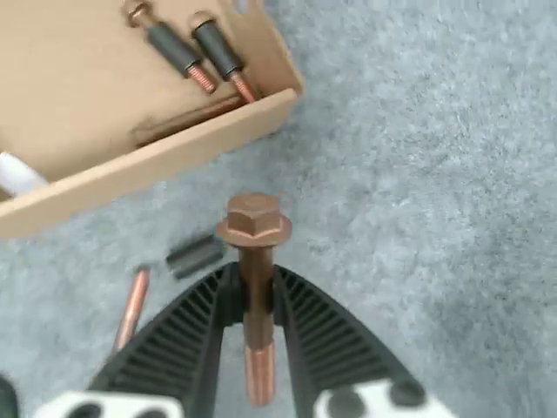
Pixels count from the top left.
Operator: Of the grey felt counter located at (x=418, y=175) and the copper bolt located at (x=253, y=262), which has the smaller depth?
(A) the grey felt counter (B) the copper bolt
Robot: B
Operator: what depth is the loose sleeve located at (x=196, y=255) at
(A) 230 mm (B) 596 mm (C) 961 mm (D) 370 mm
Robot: A
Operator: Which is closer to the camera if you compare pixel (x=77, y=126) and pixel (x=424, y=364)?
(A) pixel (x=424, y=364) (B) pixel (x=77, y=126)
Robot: B
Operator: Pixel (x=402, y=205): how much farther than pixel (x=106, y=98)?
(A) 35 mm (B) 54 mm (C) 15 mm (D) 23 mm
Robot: A
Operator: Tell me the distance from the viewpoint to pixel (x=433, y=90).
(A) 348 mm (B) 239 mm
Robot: B
